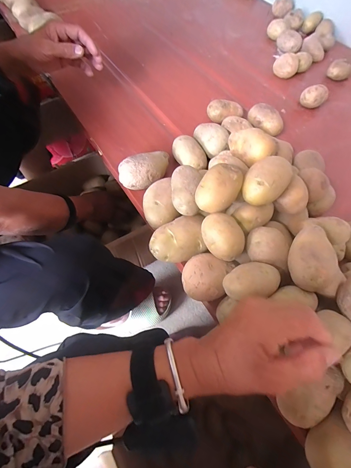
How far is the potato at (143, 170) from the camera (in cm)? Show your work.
Edges: (117, 170), (167, 170)
True span: about 8.6 cm
Apparent span = 167 - 117 = 50 px
Focal length: about 250 px
Distance = focal length * true span / apparent span = 250 * 8.6 / 50 = 43.0 cm
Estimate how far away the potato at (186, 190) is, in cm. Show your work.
Edges: (188, 165), (183, 215)
True span: about 7.1 cm
Apparent span = sqrt((188 - 183)^2 + (215 - 165)^2) = 50 px
Distance = focal length * true span / apparent span = 250 * 7.1 / 50 = 35.5 cm
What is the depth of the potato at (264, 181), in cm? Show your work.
Edges: (243, 180), (291, 180)
True span: about 6.0 cm
Apparent span = 291 - 243 = 48 px
Distance = focal length * true span / apparent span = 250 * 6.0 / 48 = 31.2 cm
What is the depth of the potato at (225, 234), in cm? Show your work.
Edges: (223, 213), (223, 260)
True span: about 5.9 cm
Apparent span = 260 - 213 = 47 px
Distance = focal length * true span / apparent span = 250 * 5.9 / 47 = 31.4 cm
